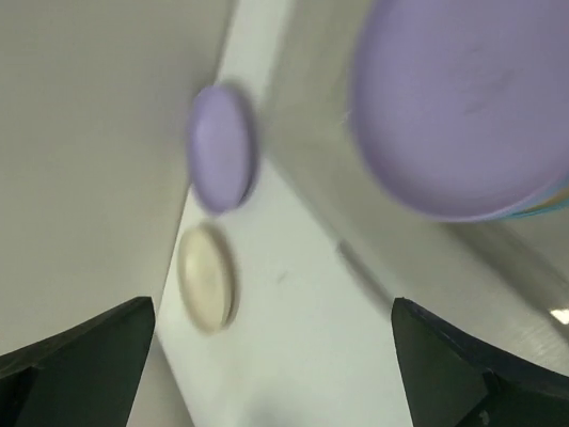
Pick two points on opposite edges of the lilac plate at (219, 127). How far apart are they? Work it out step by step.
Real size ≈ 19.2 cm
Opposite edges: (217, 85), (223, 211)
Apparent size = √((223 - 217)² + (211 - 85)²) = 126 px
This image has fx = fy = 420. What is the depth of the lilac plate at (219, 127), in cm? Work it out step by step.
Distance = focal length · real size / apparent size = 420 · 19.2 / 126 = 64.0 cm
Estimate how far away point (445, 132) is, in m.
0.288
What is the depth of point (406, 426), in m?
0.435
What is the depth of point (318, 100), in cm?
48.0
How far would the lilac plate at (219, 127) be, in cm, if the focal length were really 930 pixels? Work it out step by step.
Distance = focal length · real size / apparent size = 930 · 19.2 / 126 = 141.7 cm
